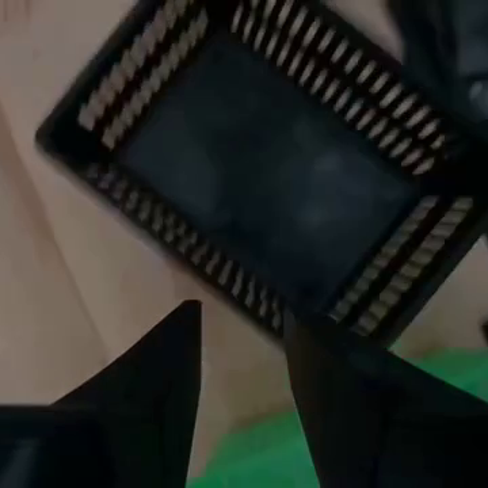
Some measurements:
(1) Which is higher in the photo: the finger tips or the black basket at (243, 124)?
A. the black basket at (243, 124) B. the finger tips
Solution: A
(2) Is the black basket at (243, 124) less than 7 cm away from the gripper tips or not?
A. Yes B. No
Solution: B
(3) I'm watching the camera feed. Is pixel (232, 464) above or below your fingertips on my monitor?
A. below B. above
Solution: A
